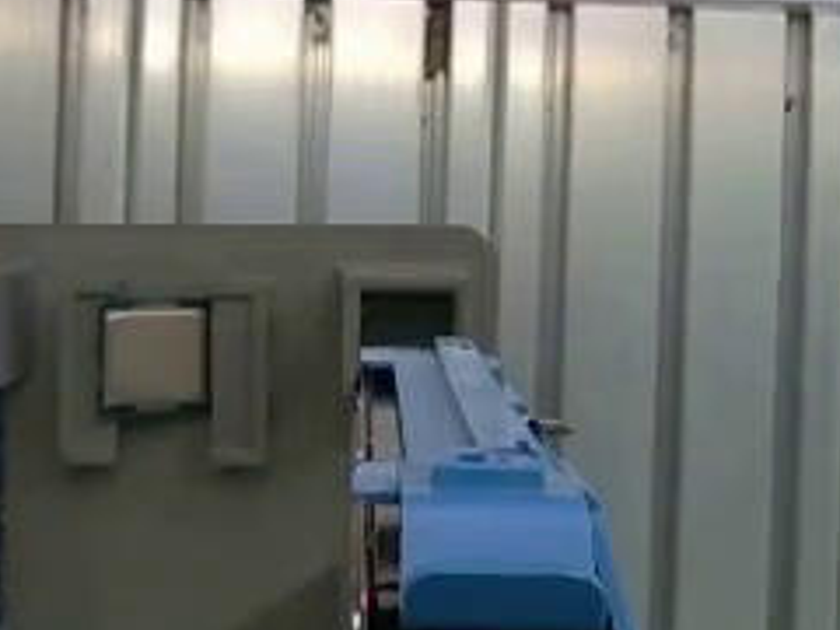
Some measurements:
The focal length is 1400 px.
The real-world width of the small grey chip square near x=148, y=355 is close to 3.2 cm.
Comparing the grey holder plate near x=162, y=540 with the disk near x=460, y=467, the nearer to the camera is the disk.
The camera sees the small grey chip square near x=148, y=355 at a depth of 43.7 cm.
